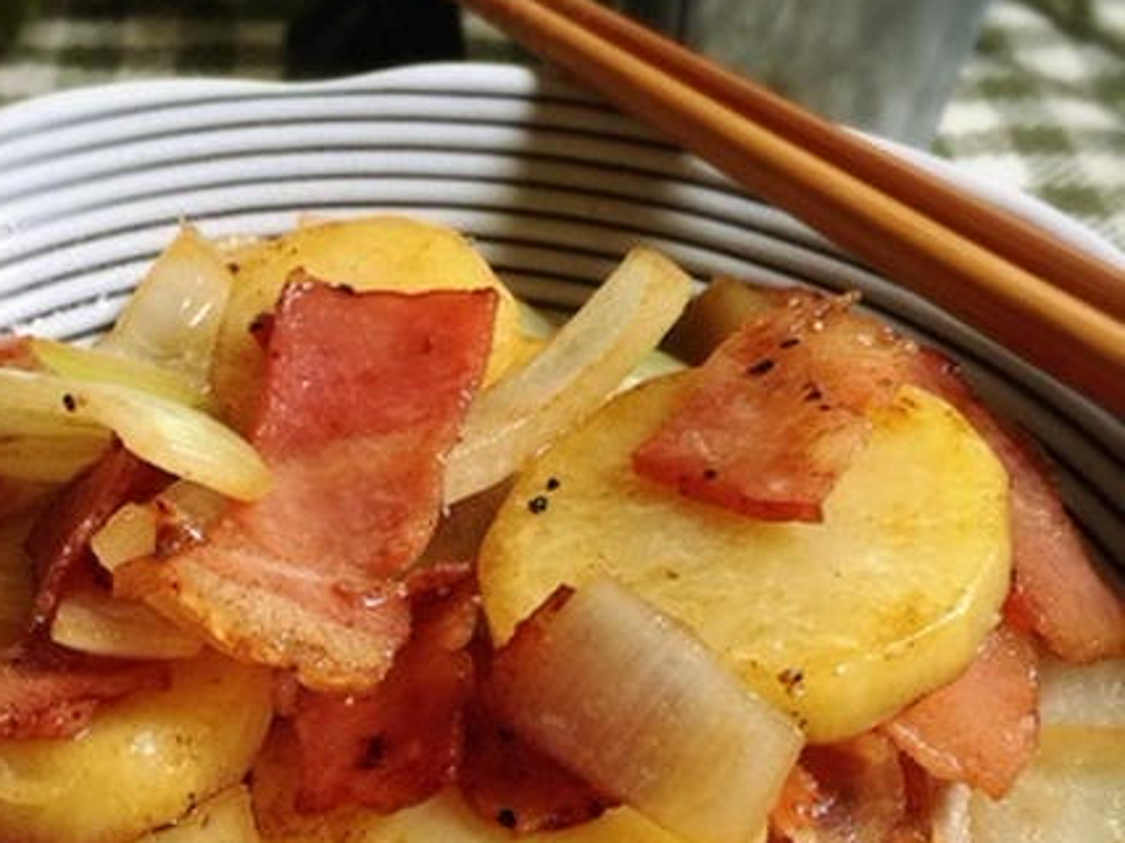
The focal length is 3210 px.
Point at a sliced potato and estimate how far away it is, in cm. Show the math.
Position in the image: (775, 578)
Opposite edges: (491, 530), (1002, 583)
Apparent size = √((1002 − 491)² + (583 − 530)²) = 514 px
True size ≈ 4.8 cm
Depth = focal length × true size / apparent size = 3210 × 4.8 / 514 = 30.0 cm
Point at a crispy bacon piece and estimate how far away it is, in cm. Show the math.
Position in the image: (330, 483)
Opposite edges: (256, 657), (425, 293)
Apparent size = √((425 − 256)² + (657 − 293)²) = 401 px
True size ≈ 3.8 cm
Depth = focal length × true size / apparent size = 3210 × 3.8 / 401 = 30.4 cm
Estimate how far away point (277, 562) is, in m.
0.30
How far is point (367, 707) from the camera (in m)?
0.29
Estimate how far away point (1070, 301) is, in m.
0.33
